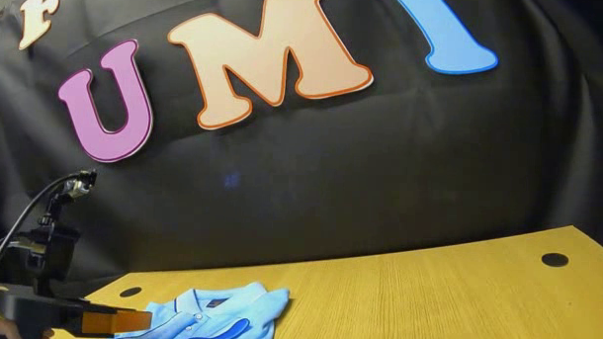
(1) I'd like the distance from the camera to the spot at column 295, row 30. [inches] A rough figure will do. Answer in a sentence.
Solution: In camera coordinates, the spot at column 295, row 30 has a depth of 23 in.
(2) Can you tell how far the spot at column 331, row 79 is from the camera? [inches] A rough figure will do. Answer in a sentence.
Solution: The distance from the camera to the spot at column 331, row 79 is 23 in.
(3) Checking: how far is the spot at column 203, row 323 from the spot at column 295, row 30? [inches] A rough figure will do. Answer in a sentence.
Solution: The estimated distance from the spot at column 295, row 30 to the spot at column 203, row 323 is 25 in.
